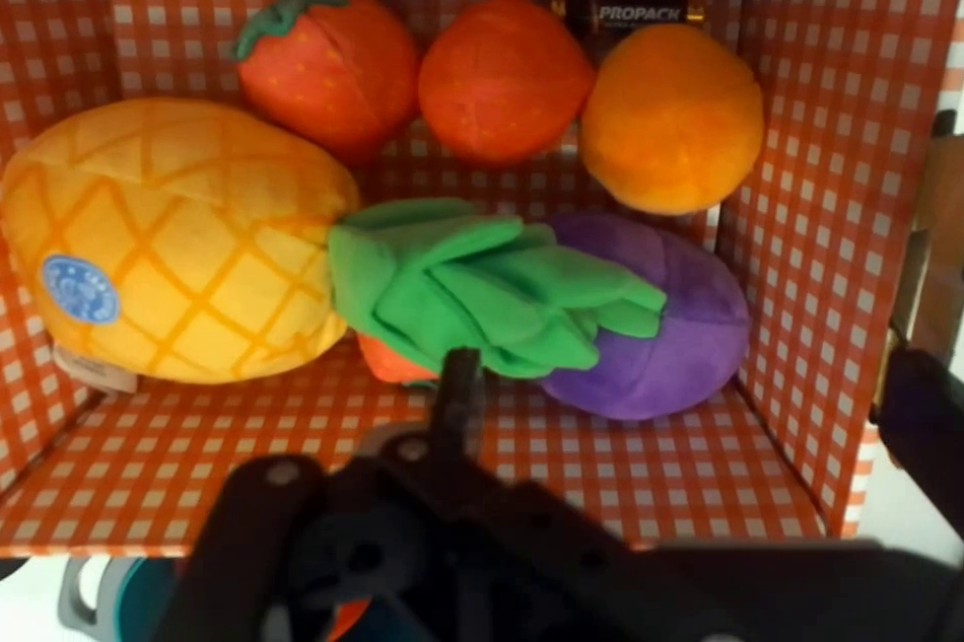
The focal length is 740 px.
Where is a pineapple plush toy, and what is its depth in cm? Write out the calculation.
Location: (273, 252)
Endpoints: (3, 223), (653, 286)
Span in pixels = √((653 - 3)² + (286 - 223)²) = 653 px
Physical span ≈ 17.3 cm
Distance from the camera = focal length · physical span / span in pixels = 740 · 17.3 / 653 = 19.6 cm
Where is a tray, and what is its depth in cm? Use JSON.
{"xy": [821, 166], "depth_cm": 21.0}
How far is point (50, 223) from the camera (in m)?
0.187
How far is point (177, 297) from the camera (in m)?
0.188
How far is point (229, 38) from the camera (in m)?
0.249
